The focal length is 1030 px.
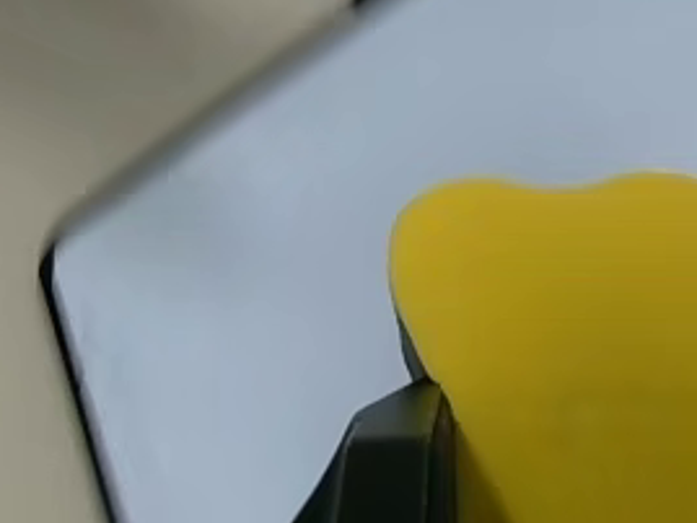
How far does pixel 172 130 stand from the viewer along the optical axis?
0.266 meters

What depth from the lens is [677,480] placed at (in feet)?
0.298

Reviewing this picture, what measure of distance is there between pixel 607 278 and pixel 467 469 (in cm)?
2.4

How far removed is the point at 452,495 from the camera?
8.7cm

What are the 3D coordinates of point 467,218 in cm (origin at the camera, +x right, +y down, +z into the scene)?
(1.2, -0.4, 10.4)

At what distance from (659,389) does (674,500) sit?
0.011 meters

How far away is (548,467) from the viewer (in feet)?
0.303

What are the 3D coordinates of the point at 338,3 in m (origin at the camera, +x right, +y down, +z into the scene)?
(-0.002, -0.063, 0.256)

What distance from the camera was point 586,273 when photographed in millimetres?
100

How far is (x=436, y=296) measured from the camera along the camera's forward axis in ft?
0.332

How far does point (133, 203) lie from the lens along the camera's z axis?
26.5 cm

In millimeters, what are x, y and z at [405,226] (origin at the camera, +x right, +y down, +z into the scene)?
(6, -3, 104)

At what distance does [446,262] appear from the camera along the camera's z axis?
0.102 m

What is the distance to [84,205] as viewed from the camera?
0.272 meters
